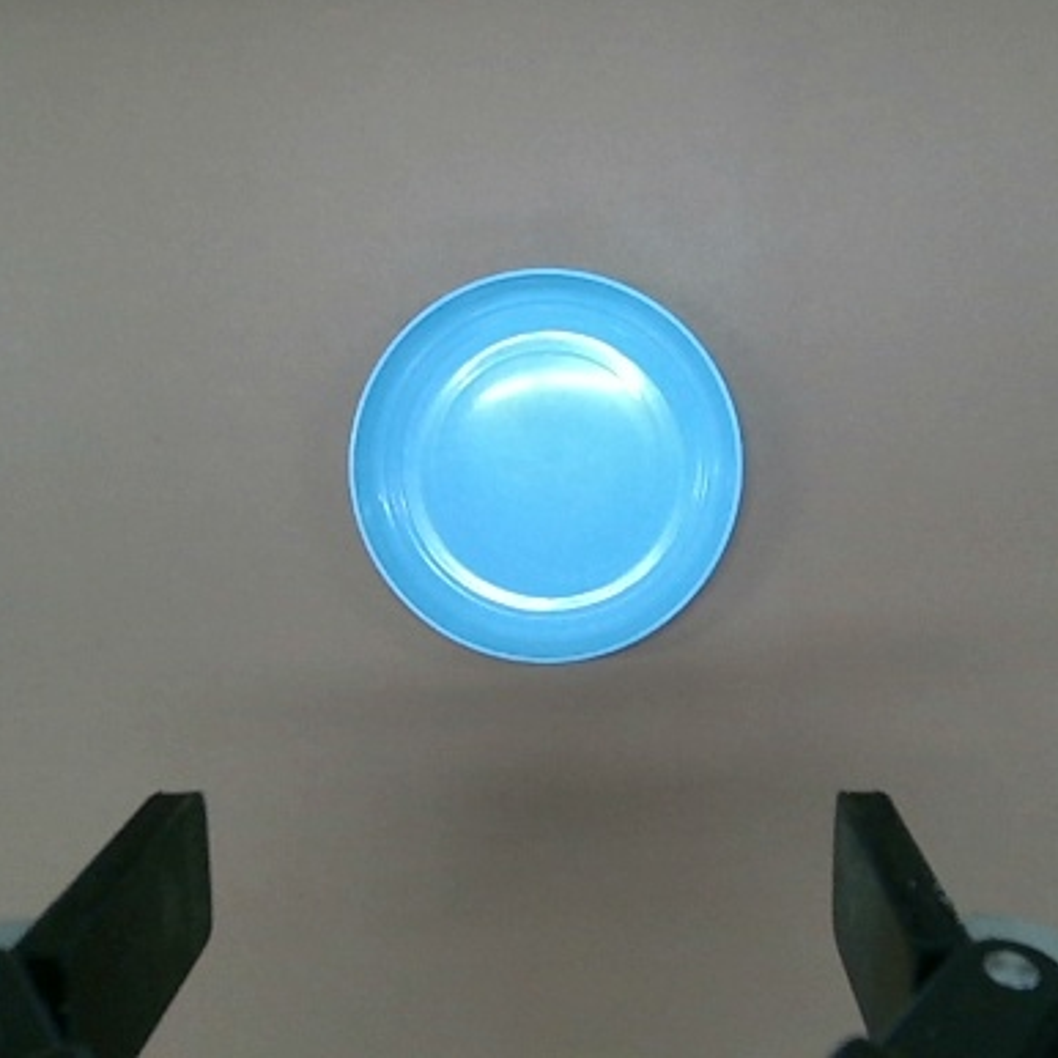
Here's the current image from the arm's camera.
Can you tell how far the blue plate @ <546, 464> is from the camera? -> 21.7 inches
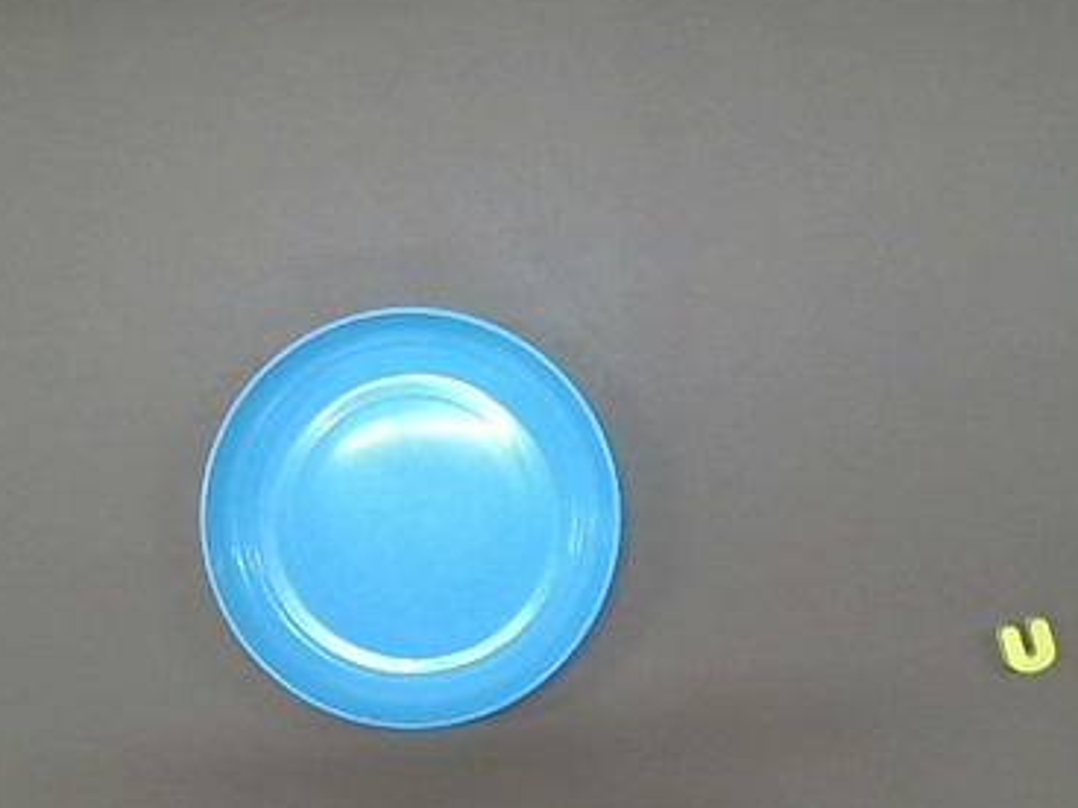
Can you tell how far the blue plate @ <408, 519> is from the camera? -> 21.7 inches
